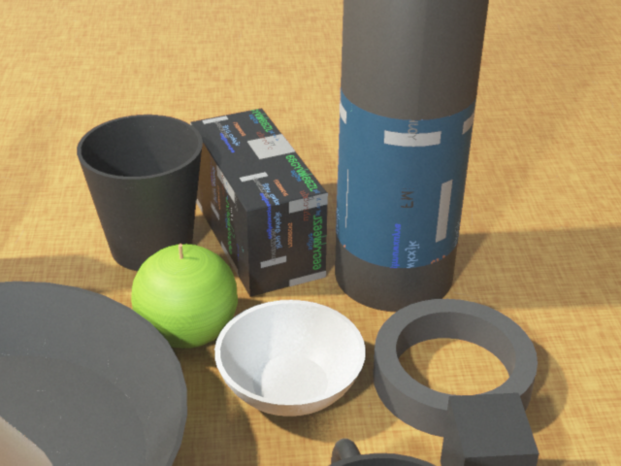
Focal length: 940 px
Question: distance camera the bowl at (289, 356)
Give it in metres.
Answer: Roughly 0.62m.

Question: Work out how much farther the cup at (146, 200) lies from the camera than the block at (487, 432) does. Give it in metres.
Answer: Roughly 0.14m.

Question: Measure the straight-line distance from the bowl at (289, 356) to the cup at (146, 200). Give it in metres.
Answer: Roughly 0.15m.

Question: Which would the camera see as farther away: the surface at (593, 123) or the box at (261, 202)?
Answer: The surface at (593, 123).

